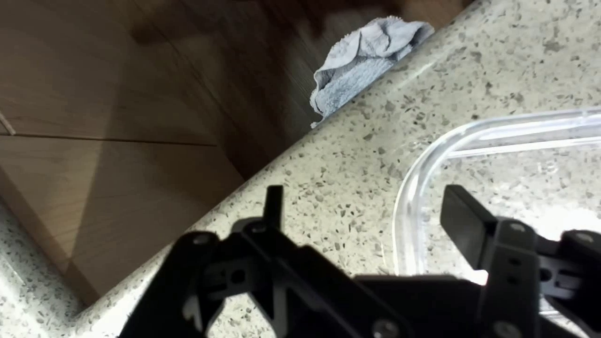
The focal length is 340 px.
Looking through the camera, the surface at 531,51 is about 19.4 centimetres away.
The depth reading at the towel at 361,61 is 30.1 centimetres.
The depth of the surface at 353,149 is 20.3 centimetres.
